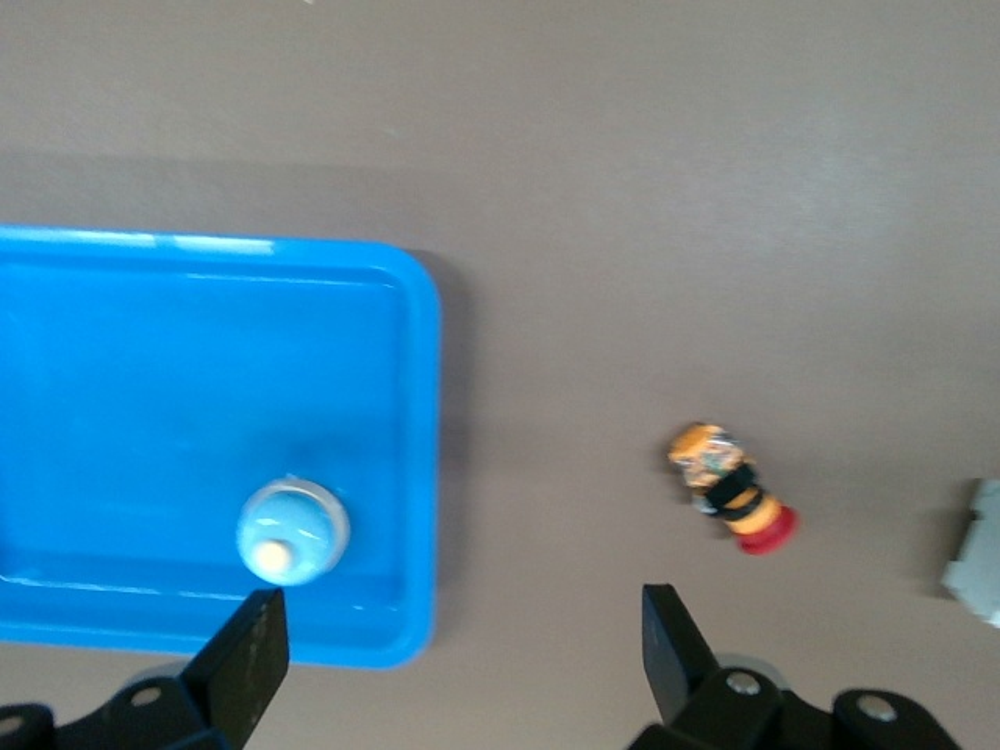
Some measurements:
- wrist-cam end effector alignment to the blue tray at (182, 371): Left by 18.6 centimeters and up by 3.9 centimeters.
- forward TCP travel left to the blue tray at (182, 371): 21.5 centimeters.
